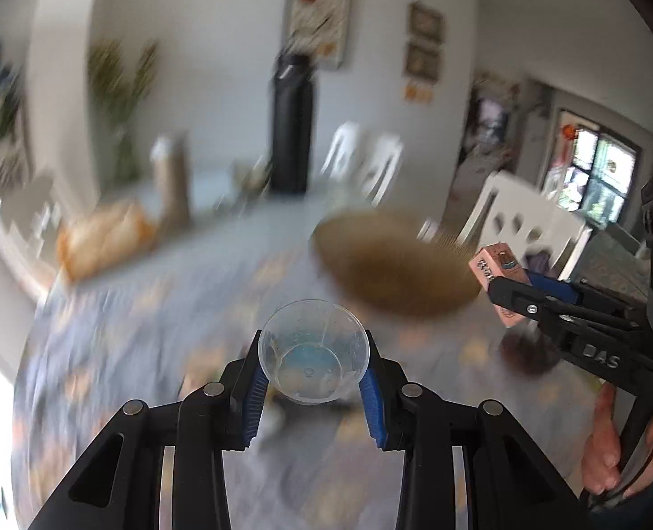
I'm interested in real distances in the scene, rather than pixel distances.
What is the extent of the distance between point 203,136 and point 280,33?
51.3cm

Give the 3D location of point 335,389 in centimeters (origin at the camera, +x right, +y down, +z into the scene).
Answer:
(0.4, 4.7, 9.8)

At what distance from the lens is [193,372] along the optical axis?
26.6cm

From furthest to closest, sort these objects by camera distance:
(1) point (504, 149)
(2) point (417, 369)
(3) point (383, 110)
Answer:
(1) point (504, 149) → (3) point (383, 110) → (2) point (417, 369)

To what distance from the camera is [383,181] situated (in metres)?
0.837

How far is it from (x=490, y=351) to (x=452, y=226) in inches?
117.28

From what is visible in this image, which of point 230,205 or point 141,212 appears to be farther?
point 230,205

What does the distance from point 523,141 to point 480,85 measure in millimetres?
1620

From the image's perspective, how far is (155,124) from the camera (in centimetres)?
75.4

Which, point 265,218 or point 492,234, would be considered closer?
point 265,218

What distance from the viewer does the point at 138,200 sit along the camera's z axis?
64.8 cm

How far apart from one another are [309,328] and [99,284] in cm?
44.0

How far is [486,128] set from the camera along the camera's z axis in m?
3.456

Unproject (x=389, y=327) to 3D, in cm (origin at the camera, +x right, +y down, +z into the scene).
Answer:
(8.7, 8.4, 36.3)

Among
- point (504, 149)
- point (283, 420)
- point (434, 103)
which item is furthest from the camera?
point (504, 149)

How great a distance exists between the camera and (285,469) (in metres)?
0.197

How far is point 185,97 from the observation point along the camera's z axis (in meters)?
0.759

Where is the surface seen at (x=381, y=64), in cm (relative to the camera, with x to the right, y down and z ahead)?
(27.1, -93.8, 102.6)

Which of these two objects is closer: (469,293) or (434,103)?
(469,293)

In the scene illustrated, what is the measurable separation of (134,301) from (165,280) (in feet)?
0.208

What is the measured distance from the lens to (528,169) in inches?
161.12

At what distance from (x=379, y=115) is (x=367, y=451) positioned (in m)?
1.345

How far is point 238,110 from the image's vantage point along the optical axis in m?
0.895
